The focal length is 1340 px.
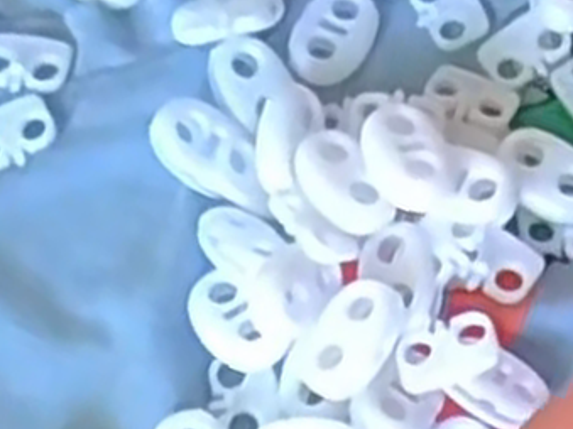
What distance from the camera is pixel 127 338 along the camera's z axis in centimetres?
24.8

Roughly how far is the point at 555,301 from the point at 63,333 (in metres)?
0.092

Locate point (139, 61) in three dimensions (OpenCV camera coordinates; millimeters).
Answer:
(-29, -30, 275)

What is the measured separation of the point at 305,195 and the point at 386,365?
3.5 centimetres

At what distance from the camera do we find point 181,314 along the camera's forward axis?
0.818ft

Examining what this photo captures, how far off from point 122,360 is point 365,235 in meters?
0.050

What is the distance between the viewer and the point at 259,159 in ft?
0.840

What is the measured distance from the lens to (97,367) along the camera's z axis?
0.819 ft

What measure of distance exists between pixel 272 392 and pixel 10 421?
48 mm

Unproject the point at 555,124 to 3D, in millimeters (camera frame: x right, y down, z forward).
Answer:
(54, -18, 267)

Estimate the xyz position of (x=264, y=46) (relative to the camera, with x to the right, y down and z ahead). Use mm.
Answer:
(-4, -33, 267)

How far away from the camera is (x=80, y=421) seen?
24.6cm

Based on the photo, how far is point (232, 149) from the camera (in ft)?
0.842

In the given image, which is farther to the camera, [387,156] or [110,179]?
[110,179]

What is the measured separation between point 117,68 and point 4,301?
5.3 centimetres

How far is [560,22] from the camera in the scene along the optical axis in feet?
0.868

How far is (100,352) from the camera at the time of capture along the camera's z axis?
0.251 m

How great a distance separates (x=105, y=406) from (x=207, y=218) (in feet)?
0.130

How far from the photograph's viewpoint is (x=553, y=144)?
25.5cm

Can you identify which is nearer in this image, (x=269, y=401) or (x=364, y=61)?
(x=269, y=401)
